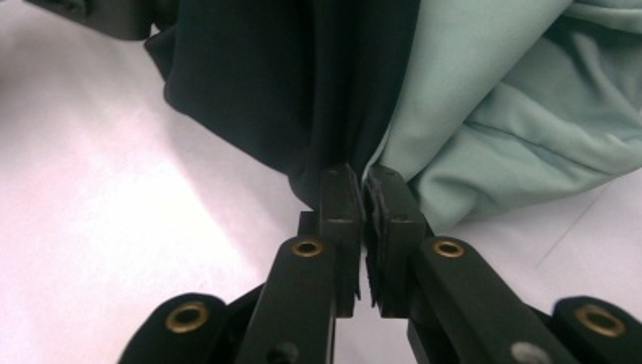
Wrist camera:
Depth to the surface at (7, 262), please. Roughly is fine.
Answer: 15 cm.
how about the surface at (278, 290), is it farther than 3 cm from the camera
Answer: Yes.
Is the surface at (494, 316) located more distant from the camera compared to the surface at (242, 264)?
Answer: No.
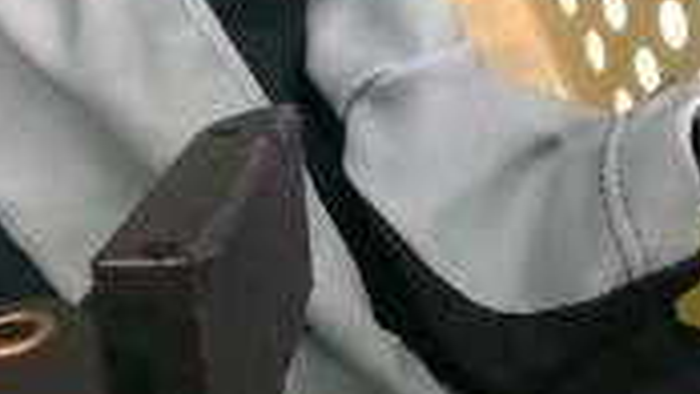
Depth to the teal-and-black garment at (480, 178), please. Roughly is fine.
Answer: 14 cm.
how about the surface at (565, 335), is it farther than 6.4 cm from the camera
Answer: Yes.
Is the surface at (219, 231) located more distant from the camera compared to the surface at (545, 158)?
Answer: No.
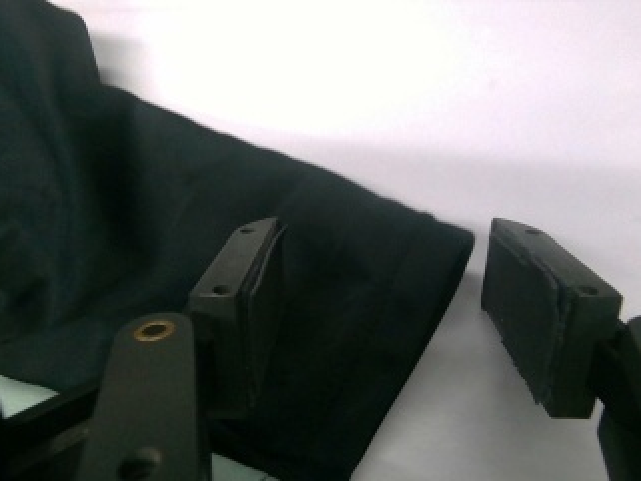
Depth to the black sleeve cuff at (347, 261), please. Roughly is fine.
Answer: 10 cm.
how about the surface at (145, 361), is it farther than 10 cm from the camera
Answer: No.
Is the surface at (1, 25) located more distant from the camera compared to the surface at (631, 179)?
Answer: Yes.
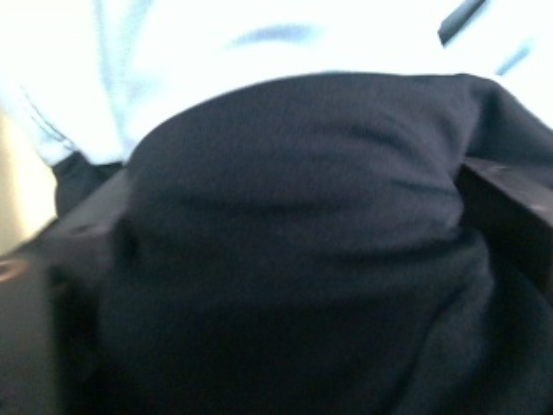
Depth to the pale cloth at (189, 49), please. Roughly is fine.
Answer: 10 cm.
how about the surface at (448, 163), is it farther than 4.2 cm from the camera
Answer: Yes.
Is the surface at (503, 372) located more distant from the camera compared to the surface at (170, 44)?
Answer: No.
